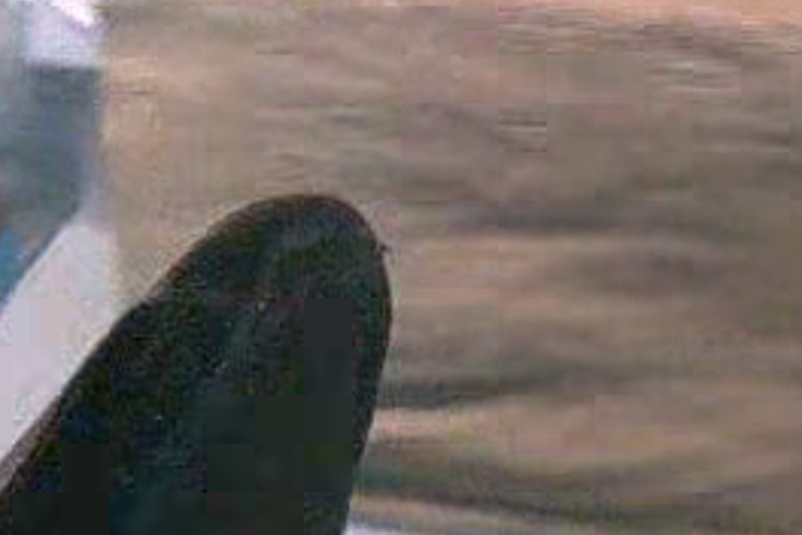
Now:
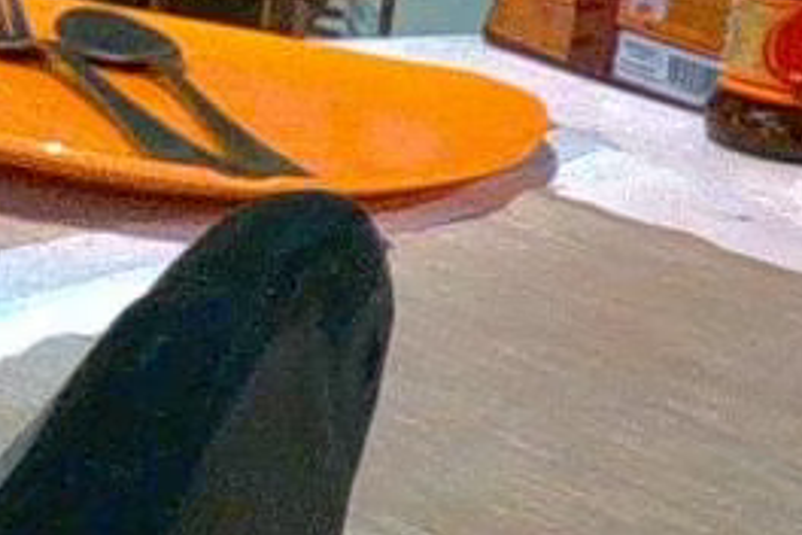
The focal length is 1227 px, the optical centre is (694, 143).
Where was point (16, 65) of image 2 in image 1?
out of view
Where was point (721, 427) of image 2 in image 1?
out of view
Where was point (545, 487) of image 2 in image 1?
out of view
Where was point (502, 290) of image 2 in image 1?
out of view
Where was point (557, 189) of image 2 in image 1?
out of view
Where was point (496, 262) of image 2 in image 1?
out of view
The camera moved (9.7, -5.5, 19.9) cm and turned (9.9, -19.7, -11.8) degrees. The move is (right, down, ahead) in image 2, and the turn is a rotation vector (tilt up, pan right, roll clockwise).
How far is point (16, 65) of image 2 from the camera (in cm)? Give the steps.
Match in image 1: out of view, so can't triangulate
Estimated depth: about 40.6 cm
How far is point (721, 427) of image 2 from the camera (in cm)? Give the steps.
Match in image 1: out of view, so can't triangulate
Estimated depth: about 25.9 cm
